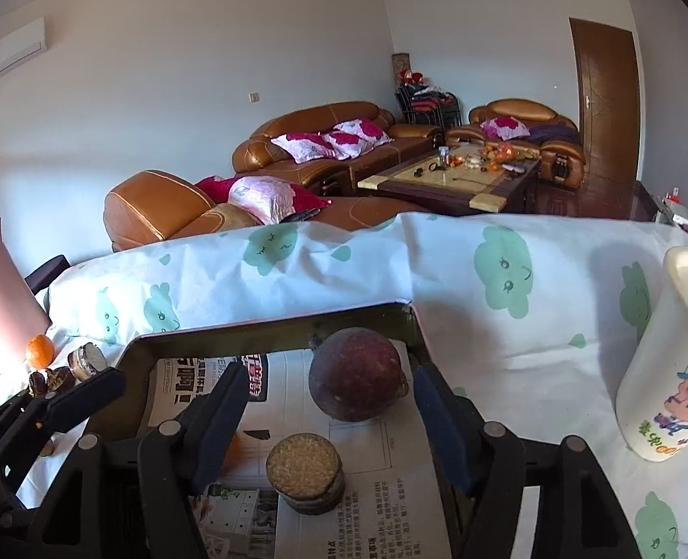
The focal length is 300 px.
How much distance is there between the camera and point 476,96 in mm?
3227

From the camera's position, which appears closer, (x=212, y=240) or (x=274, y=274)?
(x=274, y=274)

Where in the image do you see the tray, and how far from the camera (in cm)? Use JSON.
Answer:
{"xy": [257, 328], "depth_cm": 18.3}

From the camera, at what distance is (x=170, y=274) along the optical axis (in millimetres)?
242

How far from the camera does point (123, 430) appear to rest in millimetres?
145

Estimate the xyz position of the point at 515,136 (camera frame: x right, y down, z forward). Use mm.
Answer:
(1806, -1495, 2547)

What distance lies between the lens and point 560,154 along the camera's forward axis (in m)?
2.21

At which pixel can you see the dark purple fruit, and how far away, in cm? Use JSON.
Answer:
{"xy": [357, 374], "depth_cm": 13.4}

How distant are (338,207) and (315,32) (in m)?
2.65

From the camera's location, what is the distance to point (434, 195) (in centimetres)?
133.3

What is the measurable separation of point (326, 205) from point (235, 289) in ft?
4.40

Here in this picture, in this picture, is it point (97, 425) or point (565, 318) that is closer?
point (97, 425)

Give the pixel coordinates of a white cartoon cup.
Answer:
(676,368)

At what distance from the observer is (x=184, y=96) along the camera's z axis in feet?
6.17

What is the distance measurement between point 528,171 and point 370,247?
1822 mm

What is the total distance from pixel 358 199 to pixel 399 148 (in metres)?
1.42

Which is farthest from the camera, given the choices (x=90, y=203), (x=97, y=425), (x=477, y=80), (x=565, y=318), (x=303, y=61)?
(x=477, y=80)

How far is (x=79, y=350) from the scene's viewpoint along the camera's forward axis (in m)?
0.20

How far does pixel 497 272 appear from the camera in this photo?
18.4cm

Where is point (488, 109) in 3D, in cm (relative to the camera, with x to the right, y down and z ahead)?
(177.3, -207.0, 297.3)
